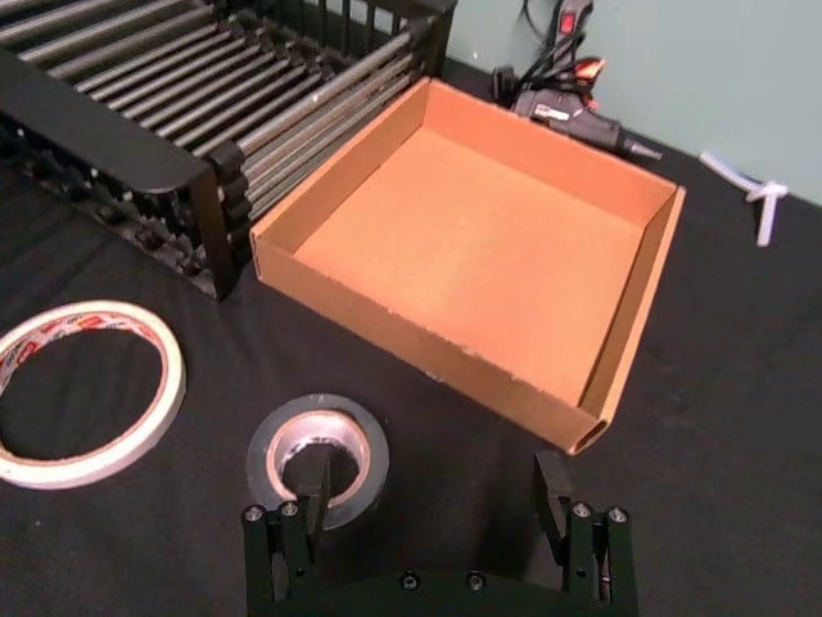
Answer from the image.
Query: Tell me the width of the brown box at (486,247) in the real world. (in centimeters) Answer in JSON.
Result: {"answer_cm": 20.0}
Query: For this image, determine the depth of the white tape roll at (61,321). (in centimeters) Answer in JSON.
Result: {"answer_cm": 25.4}
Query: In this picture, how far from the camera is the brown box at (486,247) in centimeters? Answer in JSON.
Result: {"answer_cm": 33.2}
